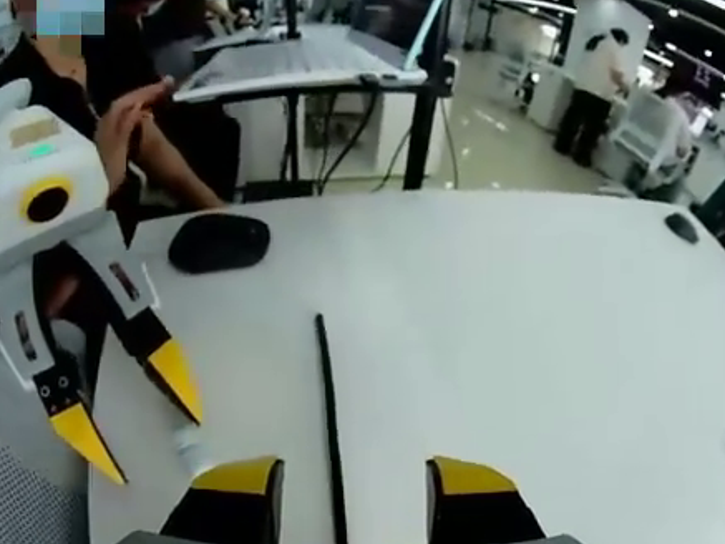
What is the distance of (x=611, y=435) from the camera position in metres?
0.217

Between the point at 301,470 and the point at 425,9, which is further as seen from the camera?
the point at 425,9

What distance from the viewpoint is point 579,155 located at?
9.071 feet

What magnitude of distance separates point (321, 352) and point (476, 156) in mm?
2635

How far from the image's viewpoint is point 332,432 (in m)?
0.212

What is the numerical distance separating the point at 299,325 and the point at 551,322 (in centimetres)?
23.5

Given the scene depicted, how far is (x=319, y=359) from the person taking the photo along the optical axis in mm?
253

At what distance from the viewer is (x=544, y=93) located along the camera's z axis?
3.080 meters

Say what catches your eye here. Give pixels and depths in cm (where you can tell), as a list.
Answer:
- gland (188,448): 18.8 cm
- cable (329,410)

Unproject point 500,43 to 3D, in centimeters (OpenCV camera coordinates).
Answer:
(204.6, -334.1, 405.8)

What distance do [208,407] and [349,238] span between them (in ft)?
0.707

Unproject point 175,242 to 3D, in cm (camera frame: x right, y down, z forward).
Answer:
(-17.7, -3.0, 30.0)

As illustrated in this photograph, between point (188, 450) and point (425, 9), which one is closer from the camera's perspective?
point (188, 450)

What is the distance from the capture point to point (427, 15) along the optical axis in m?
0.285

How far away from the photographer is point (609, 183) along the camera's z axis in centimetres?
256.3

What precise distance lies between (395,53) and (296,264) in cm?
26.4

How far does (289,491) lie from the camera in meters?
0.179
